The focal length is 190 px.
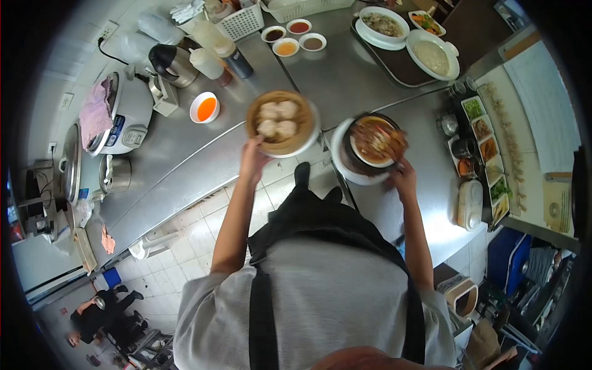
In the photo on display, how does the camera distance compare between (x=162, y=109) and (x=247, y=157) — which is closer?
(x=247, y=157)

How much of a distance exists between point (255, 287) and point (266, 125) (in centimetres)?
36.2

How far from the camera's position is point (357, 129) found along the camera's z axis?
37.3 centimetres

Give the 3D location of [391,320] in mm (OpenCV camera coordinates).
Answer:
(110, 148, 164)

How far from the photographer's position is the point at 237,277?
216 millimetres

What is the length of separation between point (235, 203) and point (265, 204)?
0.981 metres

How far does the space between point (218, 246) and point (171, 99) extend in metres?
0.558

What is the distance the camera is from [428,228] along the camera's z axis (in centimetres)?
50.0

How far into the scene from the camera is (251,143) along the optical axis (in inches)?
16.73

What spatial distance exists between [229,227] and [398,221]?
46.8 centimetres

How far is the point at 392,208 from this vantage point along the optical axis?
507 millimetres

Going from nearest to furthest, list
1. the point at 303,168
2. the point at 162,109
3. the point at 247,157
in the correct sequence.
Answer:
1. the point at 247,157
2. the point at 162,109
3. the point at 303,168

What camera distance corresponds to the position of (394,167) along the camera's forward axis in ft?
1.543

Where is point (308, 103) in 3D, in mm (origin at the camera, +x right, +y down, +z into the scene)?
(27, -225, 436)

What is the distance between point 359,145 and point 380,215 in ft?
0.775

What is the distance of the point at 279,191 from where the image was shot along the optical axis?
1.369 meters

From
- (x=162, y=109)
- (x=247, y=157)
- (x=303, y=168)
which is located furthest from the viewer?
(x=303, y=168)

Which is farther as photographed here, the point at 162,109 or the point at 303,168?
the point at 303,168

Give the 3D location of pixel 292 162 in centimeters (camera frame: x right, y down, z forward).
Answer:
(-3.7, -21.7, 132.1)

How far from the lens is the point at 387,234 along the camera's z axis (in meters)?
0.513

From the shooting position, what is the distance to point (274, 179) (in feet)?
4.436

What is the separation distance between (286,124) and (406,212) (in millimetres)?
363
